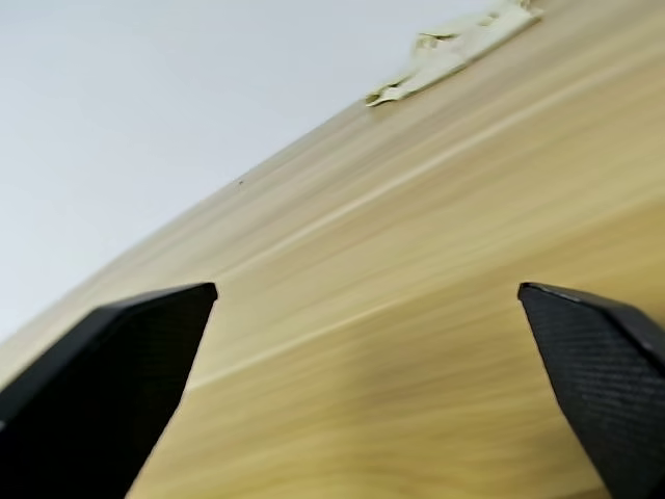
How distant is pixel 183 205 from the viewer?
67.7 cm

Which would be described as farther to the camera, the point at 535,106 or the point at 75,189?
the point at 75,189

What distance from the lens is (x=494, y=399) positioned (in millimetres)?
103

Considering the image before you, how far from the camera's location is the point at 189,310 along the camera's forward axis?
0.273 feet

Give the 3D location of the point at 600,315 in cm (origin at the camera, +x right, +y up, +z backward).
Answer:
(5.2, -1.0, -6.3)

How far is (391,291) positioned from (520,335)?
2.49 inches

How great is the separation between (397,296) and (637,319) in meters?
0.101

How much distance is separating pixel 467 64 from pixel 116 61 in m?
0.561

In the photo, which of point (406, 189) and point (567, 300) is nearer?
point (567, 300)

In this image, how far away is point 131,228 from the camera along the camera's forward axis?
0.703 m

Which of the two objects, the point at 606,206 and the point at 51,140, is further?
the point at 51,140

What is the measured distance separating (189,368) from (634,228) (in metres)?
0.160

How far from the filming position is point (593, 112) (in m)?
0.176

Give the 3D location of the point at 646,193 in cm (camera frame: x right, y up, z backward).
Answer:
(12.3, 2.9, -12.5)

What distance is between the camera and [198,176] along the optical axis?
64.6 centimetres

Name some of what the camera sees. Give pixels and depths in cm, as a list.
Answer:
- plain white wall [157, 94]: 55.8 cm

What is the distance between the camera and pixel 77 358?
0.165ft

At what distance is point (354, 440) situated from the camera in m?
0.118
